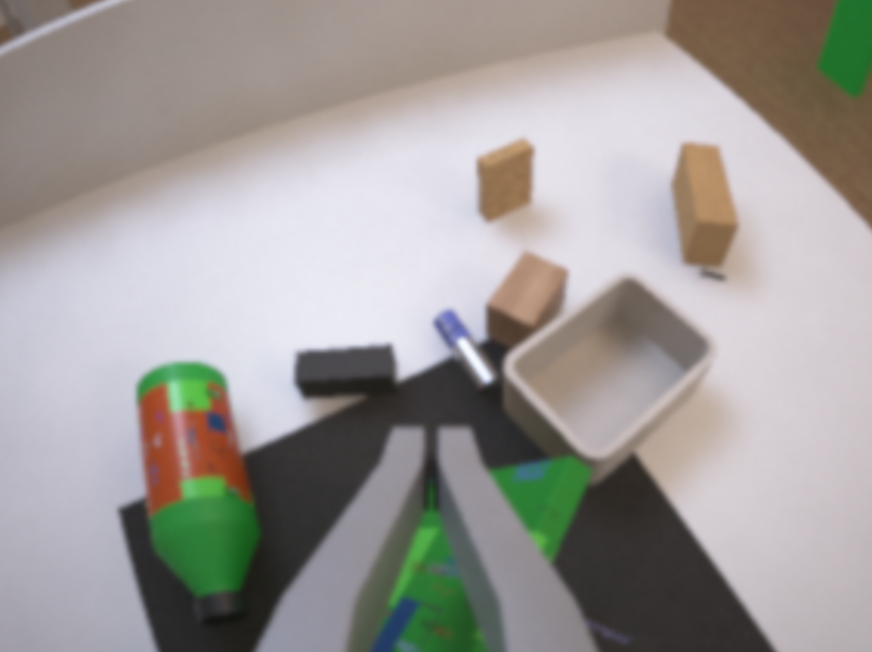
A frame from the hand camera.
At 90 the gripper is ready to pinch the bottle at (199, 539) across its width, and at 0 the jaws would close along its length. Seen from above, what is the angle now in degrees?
70
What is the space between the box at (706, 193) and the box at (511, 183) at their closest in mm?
126
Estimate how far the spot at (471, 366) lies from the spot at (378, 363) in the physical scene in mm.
61
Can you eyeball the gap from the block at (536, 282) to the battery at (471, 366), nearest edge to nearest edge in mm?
11
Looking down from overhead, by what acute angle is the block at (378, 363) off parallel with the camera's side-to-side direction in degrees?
3
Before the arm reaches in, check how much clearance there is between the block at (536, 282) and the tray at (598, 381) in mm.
10
